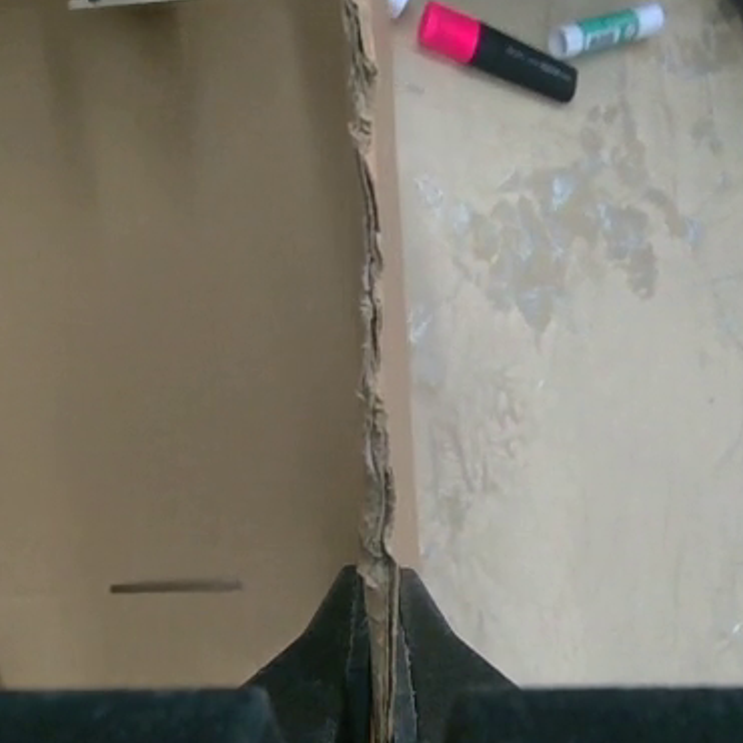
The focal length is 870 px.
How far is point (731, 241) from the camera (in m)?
0.588
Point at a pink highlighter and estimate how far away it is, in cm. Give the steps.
Pixel: (467, 41)
Opposite edges: (421, 19), (573, 91)
Apparent size = √((573 - 421)² + (91 - 19)²) = 168 px
True size ≈ 10.5 cm
Distance = focal length · true size / apparent size = 870 · 10.5 / 168 = 54.4 cm
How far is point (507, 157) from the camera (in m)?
0.526
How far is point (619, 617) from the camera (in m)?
0.521
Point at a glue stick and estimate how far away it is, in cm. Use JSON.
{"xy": [621, 27], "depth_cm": 54.9}
